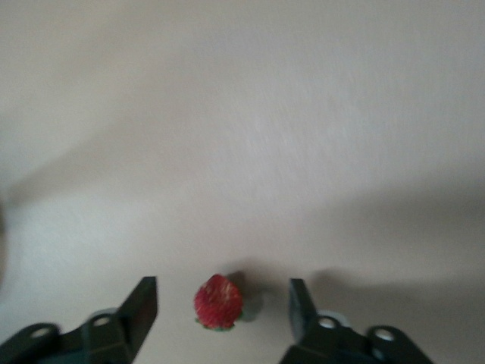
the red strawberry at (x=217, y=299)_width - 3 cm
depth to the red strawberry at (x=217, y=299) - 17 cm
